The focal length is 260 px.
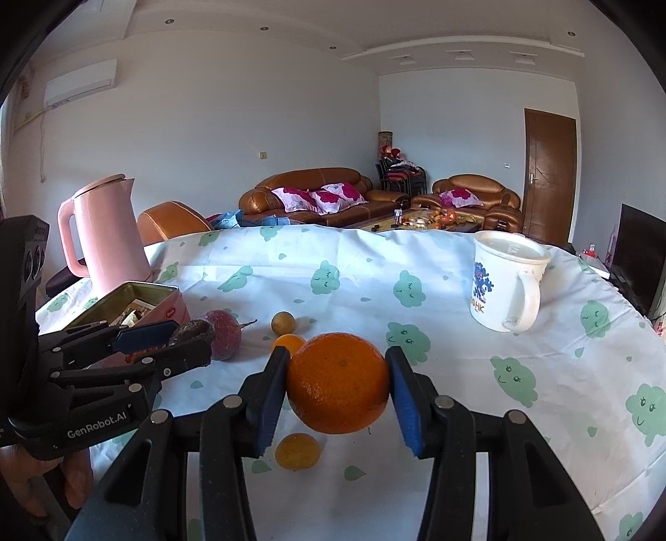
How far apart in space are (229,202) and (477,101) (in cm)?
390.4

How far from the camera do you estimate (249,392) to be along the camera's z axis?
8.2 cm

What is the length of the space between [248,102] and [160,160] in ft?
3.946

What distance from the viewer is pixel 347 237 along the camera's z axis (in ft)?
1.304

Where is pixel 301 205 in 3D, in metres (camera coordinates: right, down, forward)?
(-0.328, -0.784, 2.383)

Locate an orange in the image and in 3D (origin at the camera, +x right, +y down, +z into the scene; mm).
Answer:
(338, 382), at (1, 37, 94)

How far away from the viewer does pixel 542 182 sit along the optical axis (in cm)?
264.7

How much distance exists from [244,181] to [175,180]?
2.659 ft

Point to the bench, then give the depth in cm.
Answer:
(458, 374), 20.0 cm

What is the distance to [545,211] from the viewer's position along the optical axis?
2.774 metres

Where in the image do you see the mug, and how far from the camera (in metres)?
(505,286), 0.221 metres

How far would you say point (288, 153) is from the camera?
112.99 inches

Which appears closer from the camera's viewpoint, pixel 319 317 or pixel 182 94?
pixel 319 317

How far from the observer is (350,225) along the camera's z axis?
7.535 ft

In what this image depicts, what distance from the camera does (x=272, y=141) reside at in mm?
2653

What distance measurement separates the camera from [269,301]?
1.089 feet

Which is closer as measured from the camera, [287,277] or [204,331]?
[204,331]

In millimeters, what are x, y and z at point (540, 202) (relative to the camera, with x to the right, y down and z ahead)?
(3090, -1267, 2790)

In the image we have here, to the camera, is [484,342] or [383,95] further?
[383,95]

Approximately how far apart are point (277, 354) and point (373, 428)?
0.347ft
